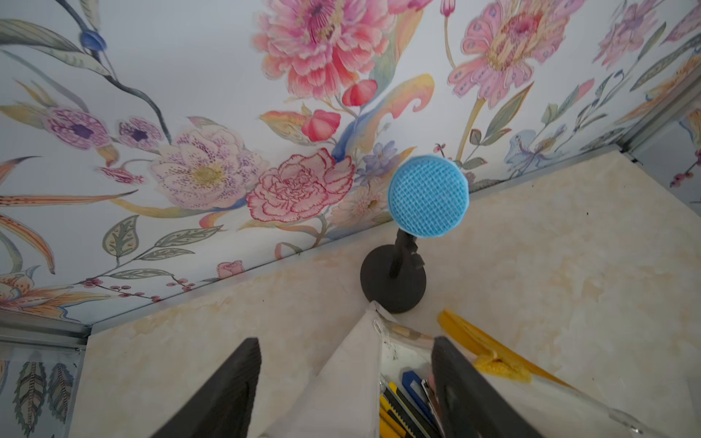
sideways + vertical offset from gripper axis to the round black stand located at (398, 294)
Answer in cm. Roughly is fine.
8 right, 20 down
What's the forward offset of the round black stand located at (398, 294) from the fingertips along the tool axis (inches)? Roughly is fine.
9
